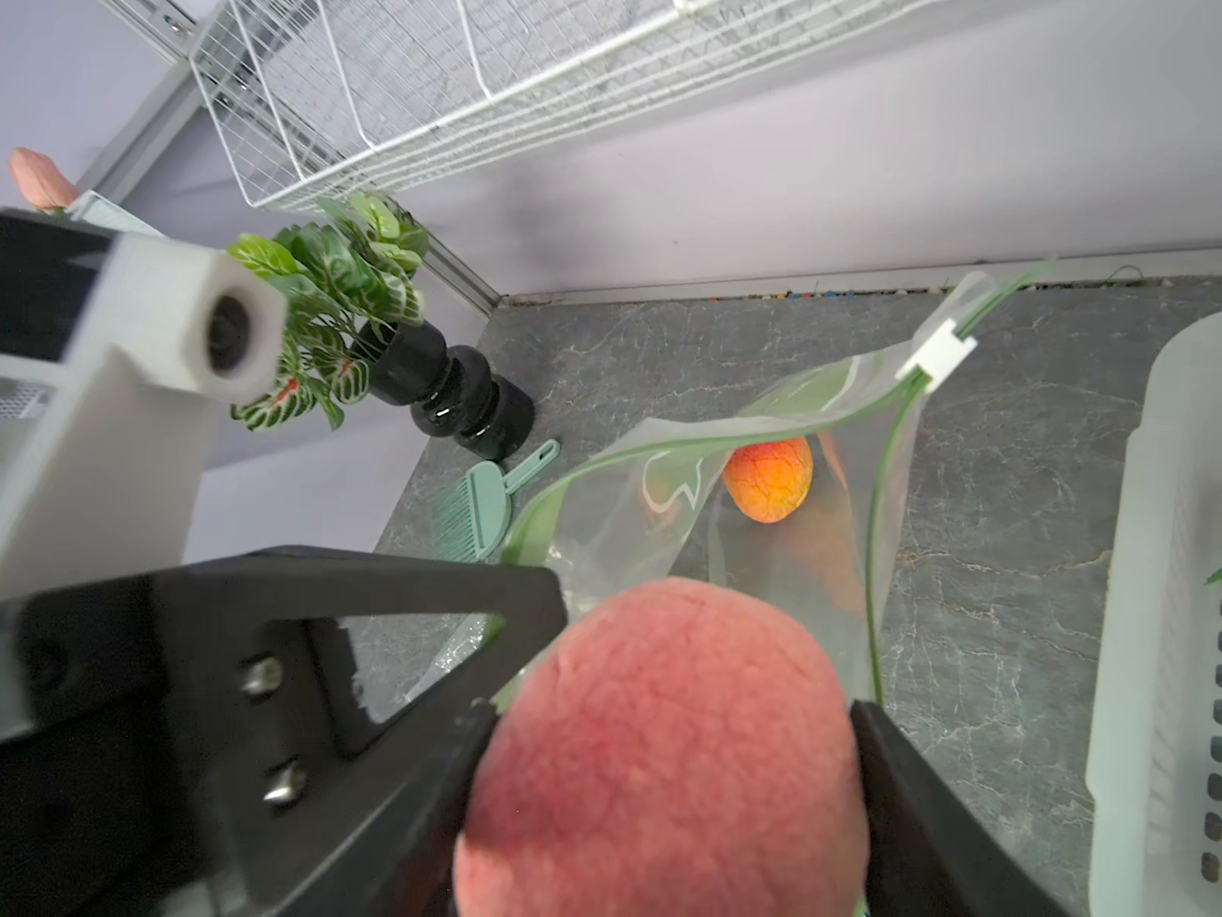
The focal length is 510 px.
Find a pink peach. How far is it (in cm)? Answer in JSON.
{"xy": [662, 793], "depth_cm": 6.9}
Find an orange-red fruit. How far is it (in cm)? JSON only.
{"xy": [768, 479], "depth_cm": 33.8}
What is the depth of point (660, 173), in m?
0.472
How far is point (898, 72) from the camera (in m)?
0.321
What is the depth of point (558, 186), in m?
0.542
